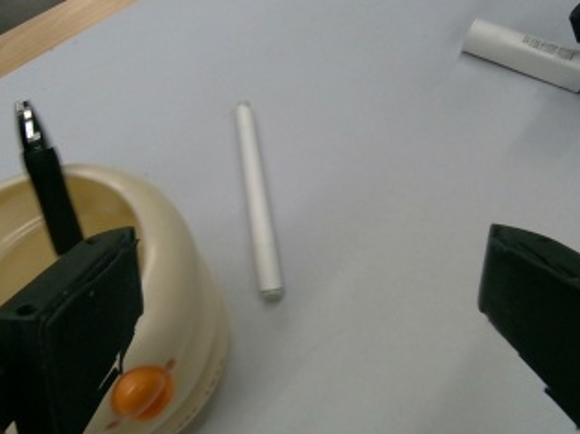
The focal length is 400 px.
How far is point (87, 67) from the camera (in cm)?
32.9
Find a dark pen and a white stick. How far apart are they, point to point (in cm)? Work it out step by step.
Dark pen: at (45, 181), depth ≈ 13.4 cm
White stick: at (258, 201), depth ≈ 24.2 cm
Gap in the image plane ≈ 6.9 cm
Depth gap = 24.2 - 13.4 = 10.8 cm
Distance = √(gap in the image plane² + depth gap²) = √(6.9² + 10.8²) = 12.8 cm
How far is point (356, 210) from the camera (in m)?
0.247
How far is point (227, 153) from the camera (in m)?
0.276
